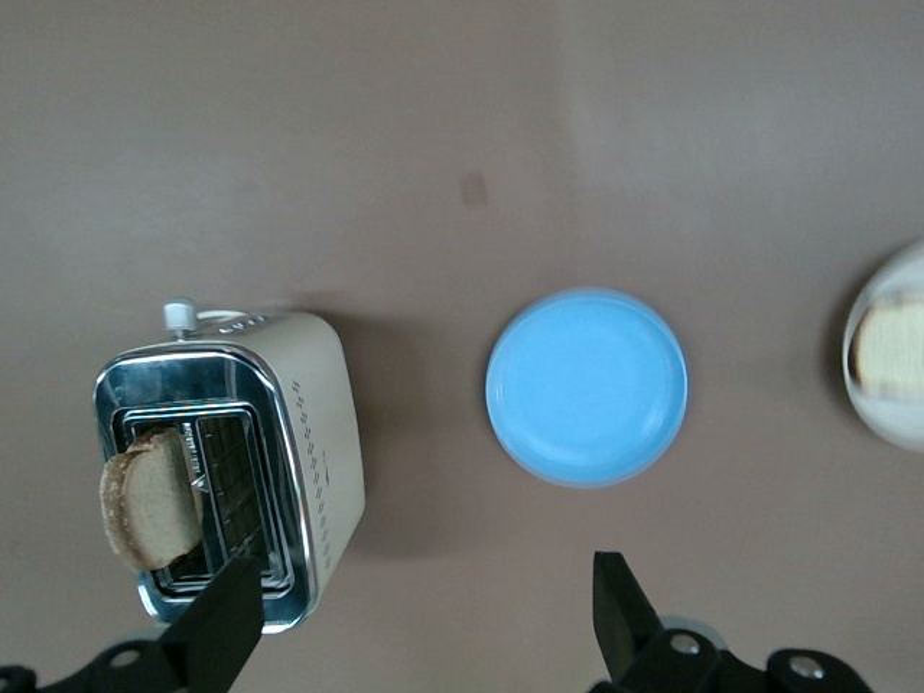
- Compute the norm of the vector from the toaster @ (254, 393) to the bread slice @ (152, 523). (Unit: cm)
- around 12.4 cm
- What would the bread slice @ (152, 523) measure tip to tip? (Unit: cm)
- around 9.8 cm
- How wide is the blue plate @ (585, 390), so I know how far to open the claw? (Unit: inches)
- around 7.8 in
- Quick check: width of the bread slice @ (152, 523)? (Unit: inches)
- around 2.7 in
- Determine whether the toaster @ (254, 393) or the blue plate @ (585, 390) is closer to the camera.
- the toaster
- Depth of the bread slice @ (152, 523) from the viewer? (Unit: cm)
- around 41.3 cm
